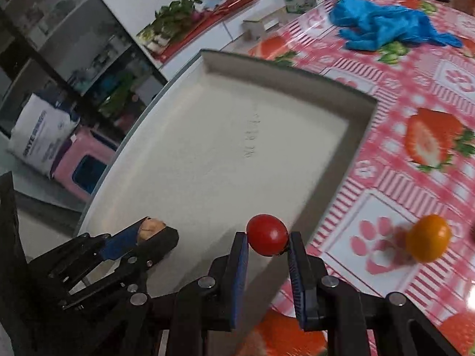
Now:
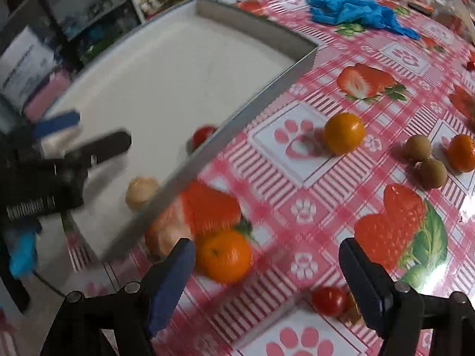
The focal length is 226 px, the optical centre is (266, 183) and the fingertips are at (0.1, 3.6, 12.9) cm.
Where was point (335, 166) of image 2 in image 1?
[419, 273]
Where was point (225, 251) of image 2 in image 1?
out of view
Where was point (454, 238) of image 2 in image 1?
out of view
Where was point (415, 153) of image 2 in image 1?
out of view
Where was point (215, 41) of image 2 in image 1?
[241, 105]
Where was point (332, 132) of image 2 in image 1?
[418, 239]
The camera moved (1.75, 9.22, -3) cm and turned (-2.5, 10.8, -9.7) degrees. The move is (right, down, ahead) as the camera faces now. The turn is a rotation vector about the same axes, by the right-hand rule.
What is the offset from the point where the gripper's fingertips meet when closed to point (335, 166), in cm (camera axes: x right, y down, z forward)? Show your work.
Match in image 1: (419, 273)
Lens distortion: too large to triangulate
Estimated depth ≈ 18.2 cm
Right of the camera ≈ 5.8 cm
Down from the camera ≈ -1.4 cm
Offset = (right, down, depth) - fingertips = (5.8, -1.4, 18.2) - (0.1, 3.6, 12.9) = (5.7, -5.0, 5.3) cm
Would the fingertips close on that exact spot? no
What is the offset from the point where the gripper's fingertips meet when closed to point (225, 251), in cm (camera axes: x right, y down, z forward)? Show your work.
Match in image 1: out of view, so can't triangulate
Estimated depth ≈ 13.3 cm
Right of the camera ≈ -2.5 cm
Down from the camera ≈ 4.2 cm
Offset = (right, down, depth) - fingertips = (-2.5, 4.2, 13.3) - (0.1, 3.6, 12.9) = (-2.6, 0.6, 0.4) cm
Would the fingertips close on that exact spot? maybe
